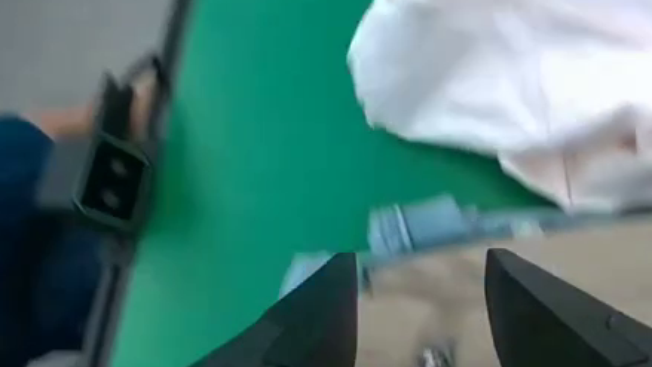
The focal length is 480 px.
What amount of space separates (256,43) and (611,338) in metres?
0.30

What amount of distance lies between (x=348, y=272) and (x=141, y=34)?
1.64 meters

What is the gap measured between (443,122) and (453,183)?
3.3 centimetres

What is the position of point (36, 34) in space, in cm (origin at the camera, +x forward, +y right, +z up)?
(169.3, -95.2, 49.0)

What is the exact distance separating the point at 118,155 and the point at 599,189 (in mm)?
250

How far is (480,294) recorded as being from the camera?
16.4 cm

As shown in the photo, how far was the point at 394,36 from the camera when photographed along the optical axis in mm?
243

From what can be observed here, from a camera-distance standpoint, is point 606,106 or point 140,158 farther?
point 140,158

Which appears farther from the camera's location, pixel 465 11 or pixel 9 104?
pixel 9 104

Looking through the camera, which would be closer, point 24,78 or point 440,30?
point 440,30

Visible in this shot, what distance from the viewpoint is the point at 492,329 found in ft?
0.32

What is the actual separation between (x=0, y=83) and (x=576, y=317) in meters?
1.96

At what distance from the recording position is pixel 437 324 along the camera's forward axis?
0.529ft

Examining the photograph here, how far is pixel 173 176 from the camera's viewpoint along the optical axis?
1.014 ft

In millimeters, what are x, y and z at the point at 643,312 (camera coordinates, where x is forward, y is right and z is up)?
(135, 96, -39)

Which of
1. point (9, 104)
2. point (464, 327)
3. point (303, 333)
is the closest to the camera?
point (303, 333)

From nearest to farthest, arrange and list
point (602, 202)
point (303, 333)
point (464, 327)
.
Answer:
point (303, 333) → point (464, 327) → point (602, 202)

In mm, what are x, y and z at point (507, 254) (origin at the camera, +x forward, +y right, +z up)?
(96, 38, -15)

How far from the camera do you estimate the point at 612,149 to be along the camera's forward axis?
19.9cm

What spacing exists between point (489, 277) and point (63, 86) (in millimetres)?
1728

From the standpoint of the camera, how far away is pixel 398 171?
10.55 inches

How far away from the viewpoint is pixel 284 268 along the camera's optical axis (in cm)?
26.7

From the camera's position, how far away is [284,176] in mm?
287
